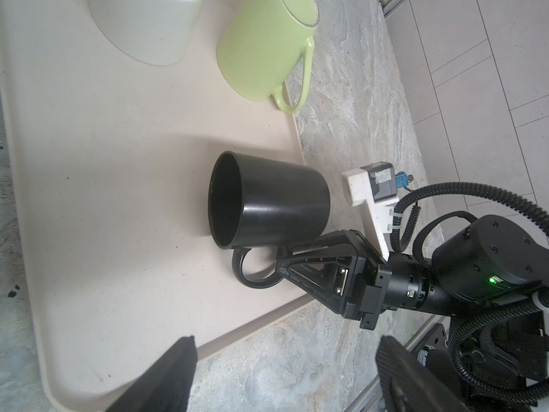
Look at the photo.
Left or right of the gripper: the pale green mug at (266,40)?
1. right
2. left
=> 2. left
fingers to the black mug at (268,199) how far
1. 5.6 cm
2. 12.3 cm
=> 2. 12.3 cm
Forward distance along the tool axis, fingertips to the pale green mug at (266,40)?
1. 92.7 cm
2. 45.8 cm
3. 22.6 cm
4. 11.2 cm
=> 3. 22.6 cm
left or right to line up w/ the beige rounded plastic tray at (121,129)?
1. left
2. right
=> 1. left
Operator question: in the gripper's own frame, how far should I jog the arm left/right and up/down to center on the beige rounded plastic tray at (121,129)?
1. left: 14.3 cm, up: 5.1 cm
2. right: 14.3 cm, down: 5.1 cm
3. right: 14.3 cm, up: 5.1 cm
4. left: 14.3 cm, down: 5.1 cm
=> 1. left: 14.3 cm, up: 5.1 cm
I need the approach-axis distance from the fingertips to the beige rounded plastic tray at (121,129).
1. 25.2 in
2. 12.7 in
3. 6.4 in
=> 3. 6.4 in
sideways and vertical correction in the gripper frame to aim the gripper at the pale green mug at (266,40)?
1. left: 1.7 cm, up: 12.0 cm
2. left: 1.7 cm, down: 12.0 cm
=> 1. left: 1.7 cm, up: 12.0 cm
